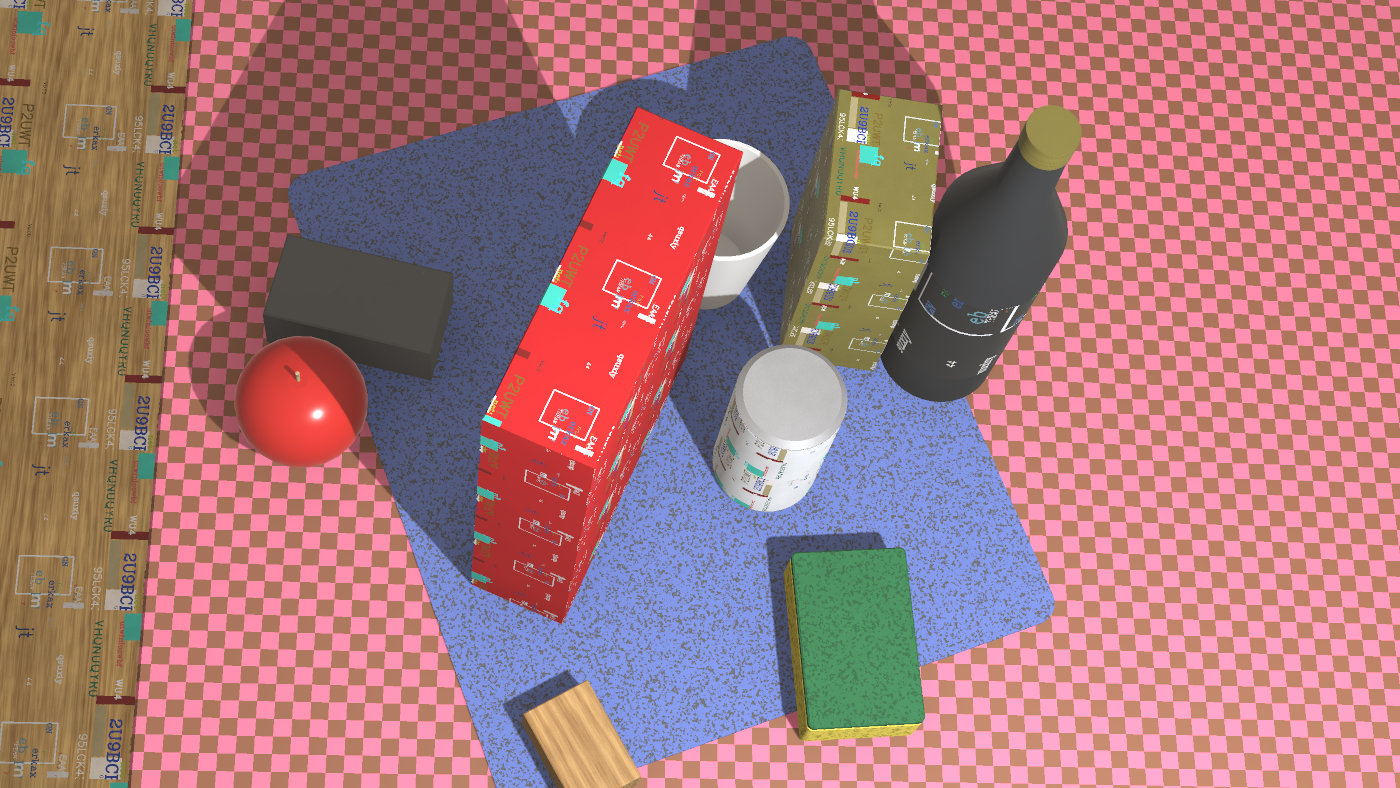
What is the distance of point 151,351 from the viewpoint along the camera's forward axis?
93.38 inches

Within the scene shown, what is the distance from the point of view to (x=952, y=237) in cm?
130.4

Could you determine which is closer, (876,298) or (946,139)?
(876,298)

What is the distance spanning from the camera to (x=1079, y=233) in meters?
1.53

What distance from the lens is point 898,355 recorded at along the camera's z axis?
1450 mm

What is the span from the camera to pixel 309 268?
55.62 inches

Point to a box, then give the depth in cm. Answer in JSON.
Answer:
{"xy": [862, 227], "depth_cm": 131.4}

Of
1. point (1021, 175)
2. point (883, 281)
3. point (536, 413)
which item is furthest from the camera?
point (883, 281)

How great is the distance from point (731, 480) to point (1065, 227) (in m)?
0.26

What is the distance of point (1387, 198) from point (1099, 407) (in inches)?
10.49

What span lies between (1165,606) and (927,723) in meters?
0.17

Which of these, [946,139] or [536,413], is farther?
[946,139]

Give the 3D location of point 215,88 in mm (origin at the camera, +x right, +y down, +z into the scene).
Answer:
(-316, -199, 1503)

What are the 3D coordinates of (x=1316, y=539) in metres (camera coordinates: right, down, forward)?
(0.395, 0.093, 1.474)

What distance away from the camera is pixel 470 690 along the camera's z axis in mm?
1376

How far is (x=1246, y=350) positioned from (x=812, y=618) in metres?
0.36

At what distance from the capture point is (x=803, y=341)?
144.8 cm

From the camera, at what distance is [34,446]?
2.32 metres
